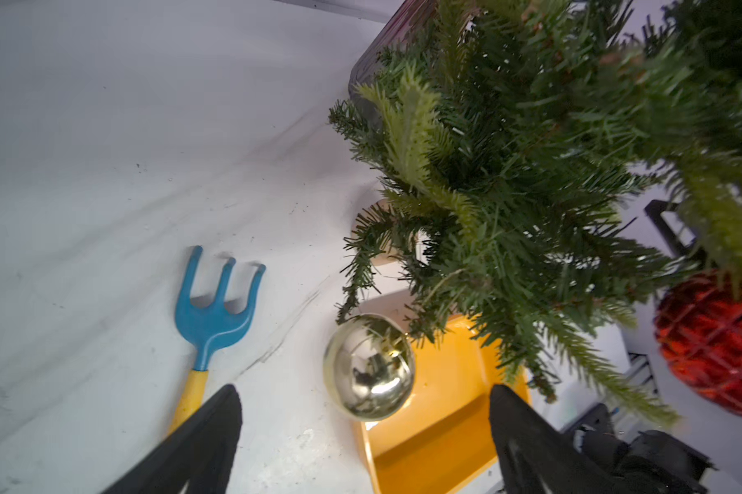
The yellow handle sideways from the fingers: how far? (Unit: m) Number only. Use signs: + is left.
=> 0.169
